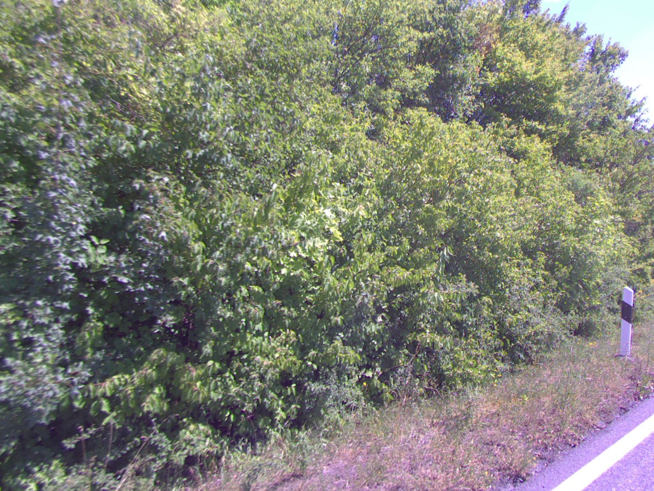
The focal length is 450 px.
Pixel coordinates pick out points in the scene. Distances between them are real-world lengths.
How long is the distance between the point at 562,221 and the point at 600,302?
6.80 ft

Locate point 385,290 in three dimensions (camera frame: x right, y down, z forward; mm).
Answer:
(622, 456, 4660)

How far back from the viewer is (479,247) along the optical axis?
5.81 metres

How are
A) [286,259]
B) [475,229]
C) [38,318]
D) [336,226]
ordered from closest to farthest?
[38,318] < [286,259] < [336,226] < [475,229]

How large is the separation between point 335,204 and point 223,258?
5.25 ft

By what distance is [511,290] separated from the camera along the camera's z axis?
648 centimetres

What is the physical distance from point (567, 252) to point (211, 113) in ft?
20.3

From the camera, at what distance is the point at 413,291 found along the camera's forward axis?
16.9 feet

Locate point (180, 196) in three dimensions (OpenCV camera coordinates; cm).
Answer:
(-99, -32, 310)

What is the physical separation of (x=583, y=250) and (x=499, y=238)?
2.70 metres

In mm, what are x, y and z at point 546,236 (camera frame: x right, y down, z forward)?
(4229, -171, 8310)

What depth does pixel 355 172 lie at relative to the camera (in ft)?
20.1

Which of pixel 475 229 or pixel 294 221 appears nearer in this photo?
pixel 294 221

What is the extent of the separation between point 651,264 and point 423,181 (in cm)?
881

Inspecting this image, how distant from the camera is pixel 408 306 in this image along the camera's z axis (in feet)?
17.0

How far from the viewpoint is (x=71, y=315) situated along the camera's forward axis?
2.95 meters

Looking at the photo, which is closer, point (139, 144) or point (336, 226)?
point (139, 144)

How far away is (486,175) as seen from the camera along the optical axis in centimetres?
598

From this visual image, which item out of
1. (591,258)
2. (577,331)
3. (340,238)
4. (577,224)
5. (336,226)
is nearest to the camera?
(340,238)

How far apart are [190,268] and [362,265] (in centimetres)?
161

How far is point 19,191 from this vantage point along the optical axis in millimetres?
2638

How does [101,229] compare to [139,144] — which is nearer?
[139,144]

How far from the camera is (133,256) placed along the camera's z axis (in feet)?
9.73
